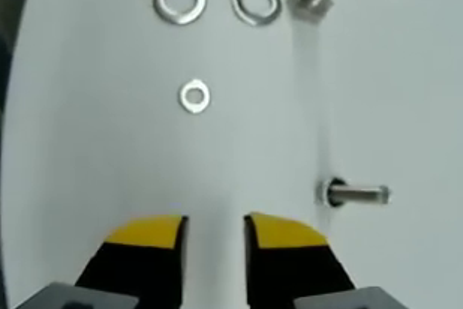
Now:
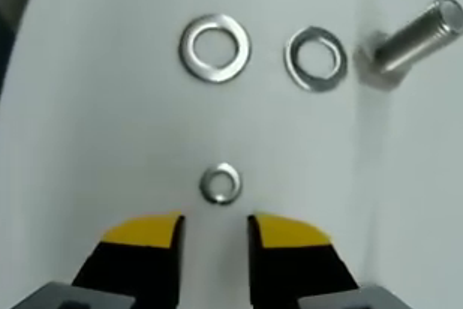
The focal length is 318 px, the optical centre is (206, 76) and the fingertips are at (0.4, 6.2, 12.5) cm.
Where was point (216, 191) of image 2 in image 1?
[190, 102]
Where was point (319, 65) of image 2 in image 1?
[259, 7]
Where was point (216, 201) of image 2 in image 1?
[193, 118]
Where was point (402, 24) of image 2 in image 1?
out of view
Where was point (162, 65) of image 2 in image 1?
[141, 14]
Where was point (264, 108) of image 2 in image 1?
[220, 40]
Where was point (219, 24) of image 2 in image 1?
out of view
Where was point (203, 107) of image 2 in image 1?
[173, 43]
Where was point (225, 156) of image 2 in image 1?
[194, 77]
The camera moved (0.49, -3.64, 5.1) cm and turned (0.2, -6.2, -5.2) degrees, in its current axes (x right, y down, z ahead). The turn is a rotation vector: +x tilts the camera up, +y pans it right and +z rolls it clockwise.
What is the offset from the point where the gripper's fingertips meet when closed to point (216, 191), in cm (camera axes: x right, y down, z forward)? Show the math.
Same point in image 1: (190, 102)
Lens distortion: small
With the camera's turn undone = (190, 102) rotated by (-0.2, 6.2, 5.2) degrees = (222, 103)
Disparity in y = 103 - 191 = -88 px
Pixels from centre = 103 - 76 = 27 px
Depth = (focal length · move down - pixels from centre · move ahead) / disparity = (318 · (-3.64) - 27 · 5.1) / (-88) = (-1157.52 - 137.7) / (-88) = -1295.22 / (-88) = 14.7 cm
Right of the camera ≈ 0.5 cm
Down from the camera ≈ 5.6 cm
Offset = (right, down, depth) - fingertips = (0.5, 5.6, 14.7) - (0.4, 6.2, 12.5) = (0.1, -0.6, 2.2) cm
Between the fingers? no
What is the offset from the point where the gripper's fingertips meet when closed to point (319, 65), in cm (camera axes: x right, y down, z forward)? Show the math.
Same point in image 1: (259, 7)
Lens distortion: small
With the camera's turn undone = (259, 7) rotated by (-0.2, 6.2, 5.2) degrees = (301, 13)
Disparity in y = 13 - 65 = -52 px
Pixels from centre = 13 - 76 = -63 px
Depth = (focal length · move down - pixels from centre · move ahead) / disparity = (318 · (-3.64) - (-63) · 5.1) / (-52) = (-1157.52 - (-321.3)) / (-52) = -836.22 / (-52) = 16.1 cm
Right of the camera ≈ 6.0 cm
Down from the camera ≈ -0.6 cm
Offset = (right, down, depth) - fingertips = (6.0, -0.6, 16.1) - (0.4, 6.2, 12.5) = (5.6, -6.8, 3.6) cm
Between the fingers? no
